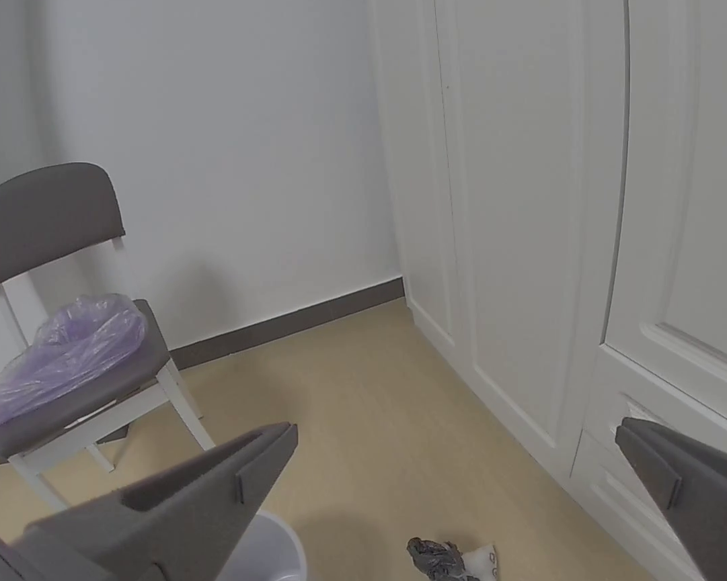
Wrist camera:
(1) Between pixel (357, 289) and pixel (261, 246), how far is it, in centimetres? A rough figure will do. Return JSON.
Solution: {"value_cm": 40}
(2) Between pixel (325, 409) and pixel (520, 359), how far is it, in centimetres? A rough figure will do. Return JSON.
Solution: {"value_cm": 61}
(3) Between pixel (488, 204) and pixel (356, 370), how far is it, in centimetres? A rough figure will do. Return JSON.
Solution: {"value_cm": 75}
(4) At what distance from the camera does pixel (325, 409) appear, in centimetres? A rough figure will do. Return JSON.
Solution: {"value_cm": 102}
